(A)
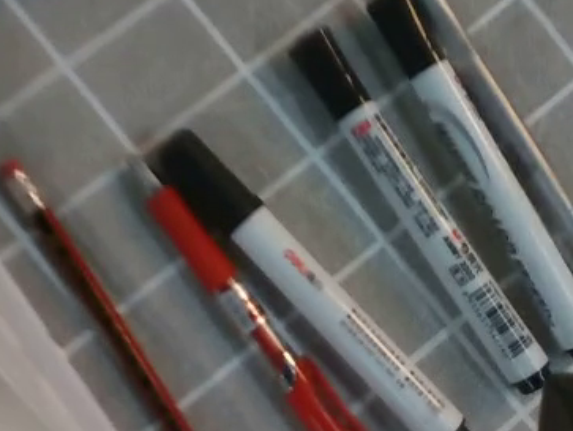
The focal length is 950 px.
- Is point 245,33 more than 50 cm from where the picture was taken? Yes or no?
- No
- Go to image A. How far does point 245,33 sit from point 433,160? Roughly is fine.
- They're about 8 cm apart.
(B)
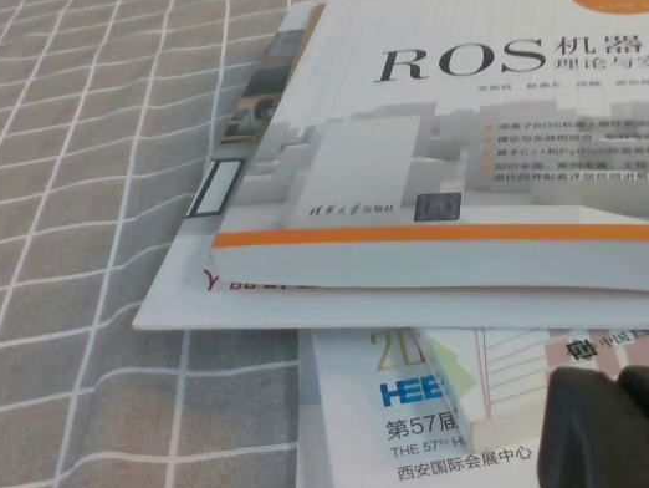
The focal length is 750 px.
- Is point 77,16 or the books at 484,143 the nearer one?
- It's the books at 484,143.
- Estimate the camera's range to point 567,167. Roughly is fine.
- About 26 cm.
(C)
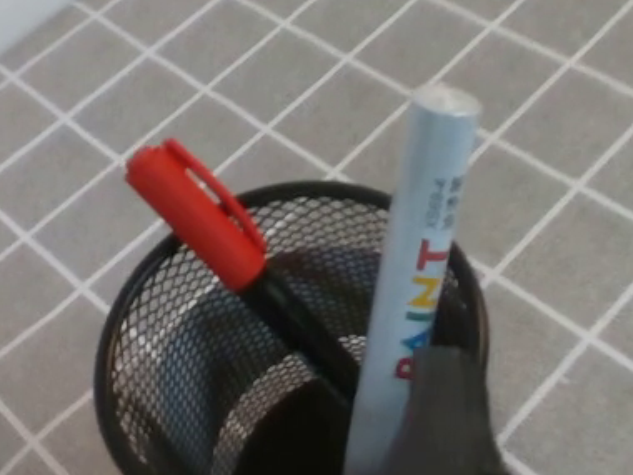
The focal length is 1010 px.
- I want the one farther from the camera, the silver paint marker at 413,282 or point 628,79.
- Point 628,79, I'd say.
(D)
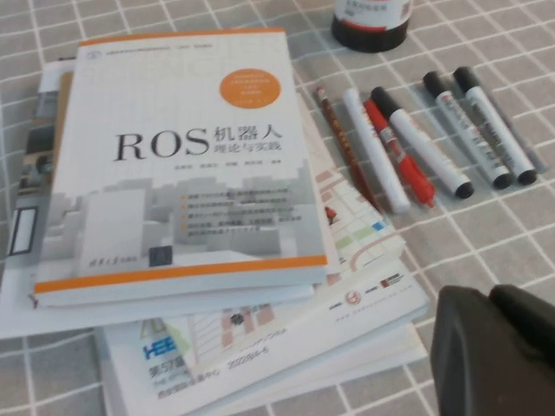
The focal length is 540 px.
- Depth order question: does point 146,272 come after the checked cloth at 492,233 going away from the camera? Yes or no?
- No
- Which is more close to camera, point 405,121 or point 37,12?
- Pretty sure it's point 405,121.
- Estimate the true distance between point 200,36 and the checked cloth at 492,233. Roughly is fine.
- ~31 cm
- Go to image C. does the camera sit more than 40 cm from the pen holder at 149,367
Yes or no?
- No
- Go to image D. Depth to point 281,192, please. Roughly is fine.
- It's about 39 cm away.
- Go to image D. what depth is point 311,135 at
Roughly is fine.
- 48 cm, roughly.
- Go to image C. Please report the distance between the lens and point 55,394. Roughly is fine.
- I'd estimate 36 cm.
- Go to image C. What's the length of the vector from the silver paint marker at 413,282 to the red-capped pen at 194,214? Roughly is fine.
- Approximately 6 cm.
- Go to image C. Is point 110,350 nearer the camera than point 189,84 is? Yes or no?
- Yes
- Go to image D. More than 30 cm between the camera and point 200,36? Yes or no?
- Yes
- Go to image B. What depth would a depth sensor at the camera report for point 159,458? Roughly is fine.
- It's about 27 cm away.
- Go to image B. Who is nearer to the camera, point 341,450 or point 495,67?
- It's point 341,450.
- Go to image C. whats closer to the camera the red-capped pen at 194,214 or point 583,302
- That would be the red-capped pen at 194,214.
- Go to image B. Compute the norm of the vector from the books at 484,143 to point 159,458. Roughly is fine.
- Straight line: 17 cm.
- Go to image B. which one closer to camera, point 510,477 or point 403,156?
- That would be point 510,477.
